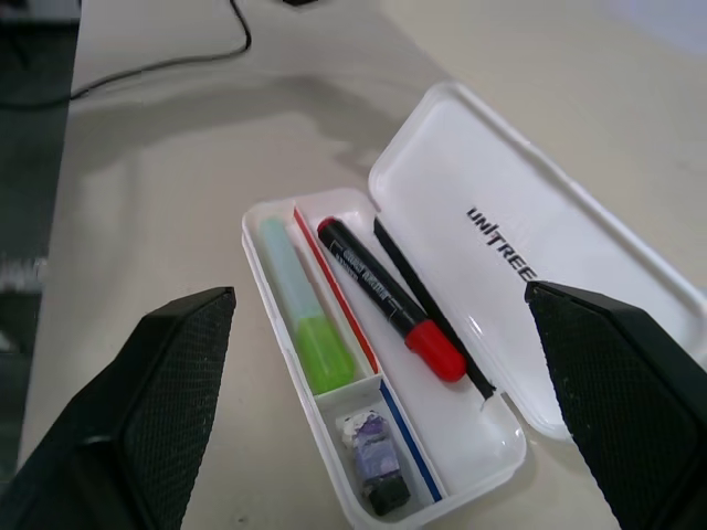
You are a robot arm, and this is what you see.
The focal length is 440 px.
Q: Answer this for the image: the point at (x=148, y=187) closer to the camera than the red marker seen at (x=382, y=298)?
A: Nope
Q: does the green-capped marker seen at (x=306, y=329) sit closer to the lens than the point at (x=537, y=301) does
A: Nope
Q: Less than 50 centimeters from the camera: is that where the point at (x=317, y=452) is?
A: Yep
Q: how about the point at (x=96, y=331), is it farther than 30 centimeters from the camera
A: Nope
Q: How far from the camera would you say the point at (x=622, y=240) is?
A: About 207 millimeters
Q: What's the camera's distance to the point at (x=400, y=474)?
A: About 186 millimeters
